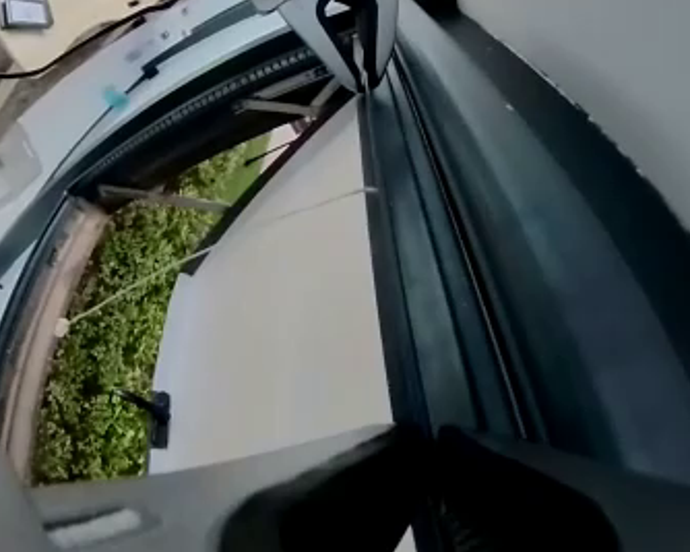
**Question:** what depth is the bar at (x=436, y=284) at
**Answer:** around 5.2 in

**Question:** Report the depth value at the spot at pixel (x=494, y=185).
**Answer:** around 5.2 in

**Question:** Estimate depth: the spot at pixel (x=325, y=249).
**Answer:** around 17.3 in

**Question:** From the spot at pixel (x=494, y=185), how far is the bar at (x=436, y=284)?
**Answer:** around 2.2 in

**Question:** Range to the spot at pixel (x=552, y=85)?
**Answer:** around 7.9 in

